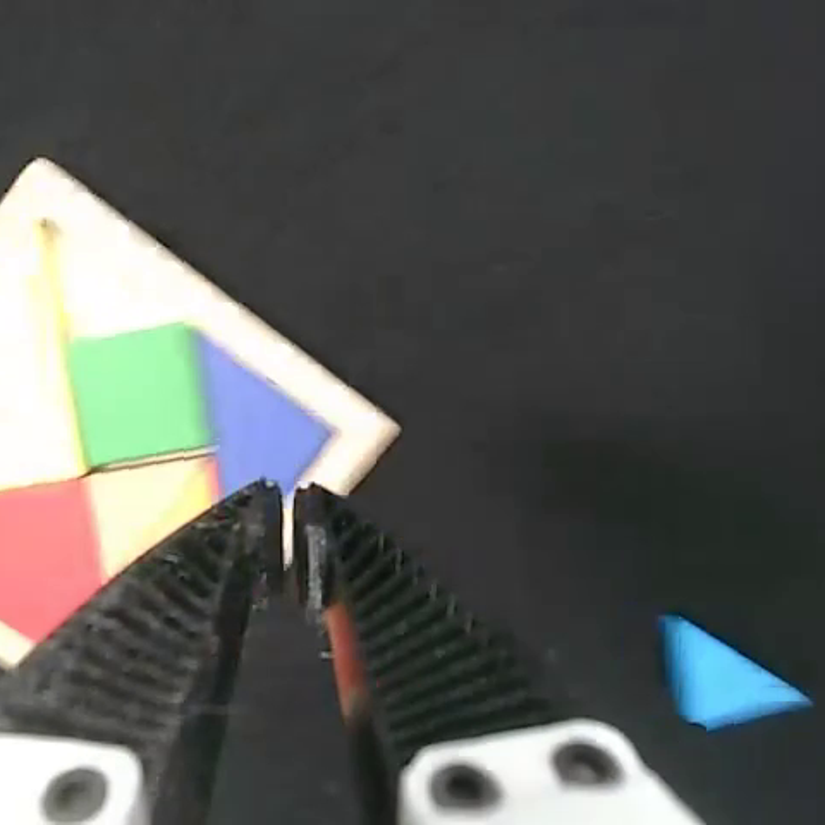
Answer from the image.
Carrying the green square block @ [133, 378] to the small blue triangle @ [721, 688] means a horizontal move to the right in the frame.
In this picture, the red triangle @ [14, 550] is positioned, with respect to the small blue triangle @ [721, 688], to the left.
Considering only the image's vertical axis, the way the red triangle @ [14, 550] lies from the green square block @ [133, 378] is down.
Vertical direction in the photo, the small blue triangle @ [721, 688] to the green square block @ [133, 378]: up.
